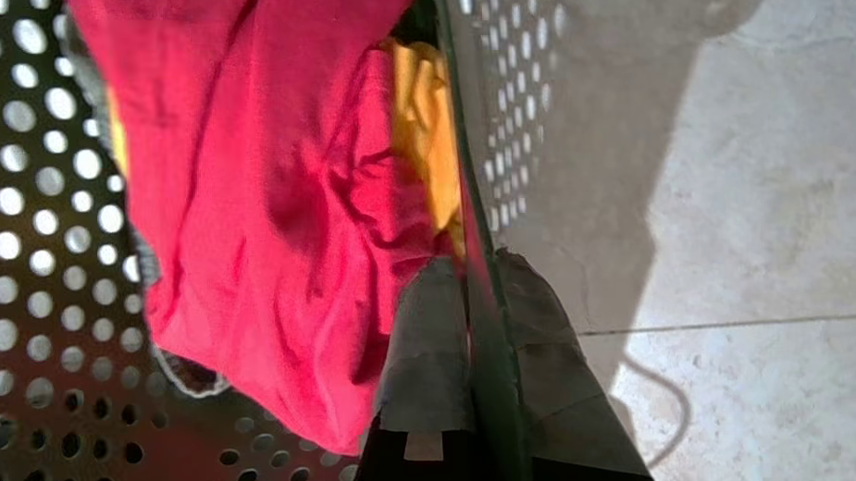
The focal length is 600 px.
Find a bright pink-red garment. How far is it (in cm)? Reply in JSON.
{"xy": [277, 200], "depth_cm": 27.7}
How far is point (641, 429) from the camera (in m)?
0.526
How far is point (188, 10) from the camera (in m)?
0.256
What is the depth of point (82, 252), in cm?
33.3
